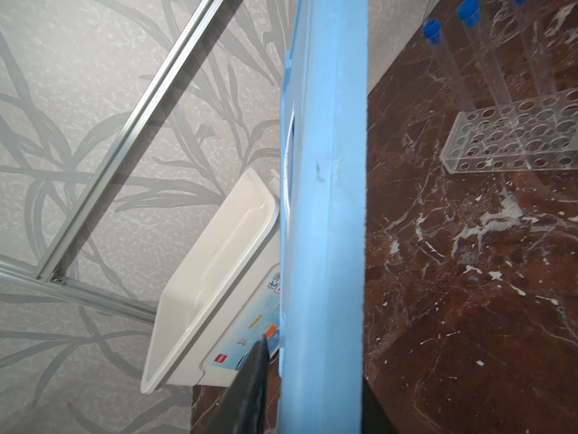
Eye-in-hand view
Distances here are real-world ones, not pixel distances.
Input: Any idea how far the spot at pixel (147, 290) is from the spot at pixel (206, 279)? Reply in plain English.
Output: Measured in 3D, the distance from the spot at pixel (147, 290) to the spot at pixel (206, 279) is 11.9 inches.
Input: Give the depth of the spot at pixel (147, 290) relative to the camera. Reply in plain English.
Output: The spot at pixel (147, 290) sits 28.5 inches from the camera.
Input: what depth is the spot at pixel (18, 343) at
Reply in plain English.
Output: The camera is separated from the spot at pixel (18, 343) by 20.4 inches.
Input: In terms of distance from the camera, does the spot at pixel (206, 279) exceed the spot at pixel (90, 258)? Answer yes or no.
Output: No
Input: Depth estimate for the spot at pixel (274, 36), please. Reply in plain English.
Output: Seen from the camera, the spot at pixel (274, 36) lies at a depth of 22.5 inches.
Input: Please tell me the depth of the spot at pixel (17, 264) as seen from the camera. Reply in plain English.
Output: The estimated depth of the spot at pixel (17, 264) from the camera is 23.5 inches.
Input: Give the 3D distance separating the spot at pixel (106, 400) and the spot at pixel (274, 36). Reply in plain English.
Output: distance from the spot at pixel (106, 400) to the spot at pixel (274, 36) is roughly 33.0 inches
